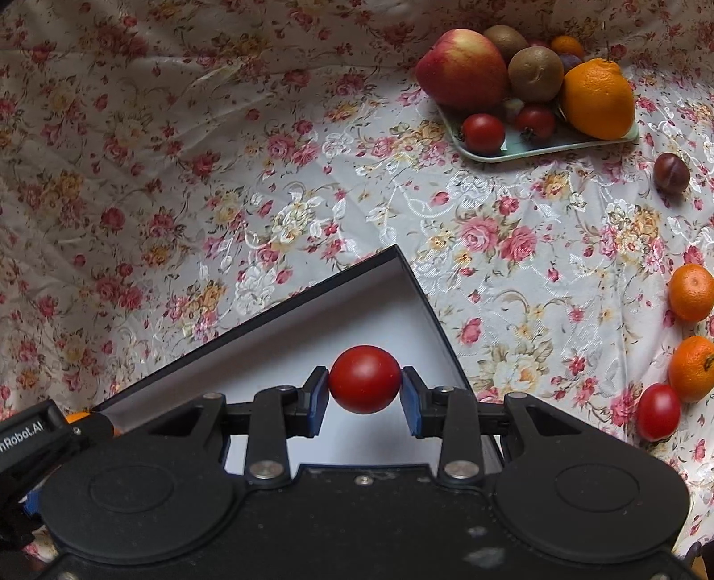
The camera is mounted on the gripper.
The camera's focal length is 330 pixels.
**What's farther from the viewpoint: the small red tomato at (364,379) or the pale green tray at (526,149)?**
The pale green tray.

**Measured from the camera, is the spot at pixel (624,128) farther than the spot at pixel (178,333)? Reply YES or NO.**
NO.

**How far does the apple at (461,66) lie from the point of view of this shot (inches)?**
7.8 in.

